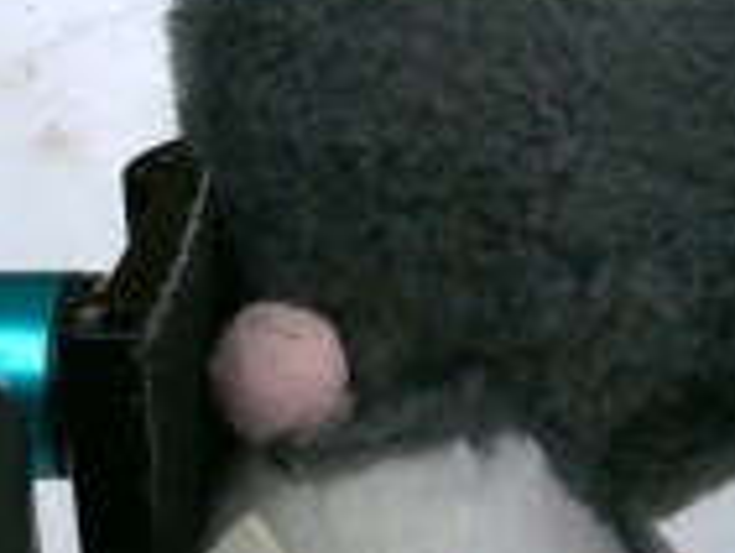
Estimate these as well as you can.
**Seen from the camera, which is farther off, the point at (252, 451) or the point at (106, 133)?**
point at (106, 133)

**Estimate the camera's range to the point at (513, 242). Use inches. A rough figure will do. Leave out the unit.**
3

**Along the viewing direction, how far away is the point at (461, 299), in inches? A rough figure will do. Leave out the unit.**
3

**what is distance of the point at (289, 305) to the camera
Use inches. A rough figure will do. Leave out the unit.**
3

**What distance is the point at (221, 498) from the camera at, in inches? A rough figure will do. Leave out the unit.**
3

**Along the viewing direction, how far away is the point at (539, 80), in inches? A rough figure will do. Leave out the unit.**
3

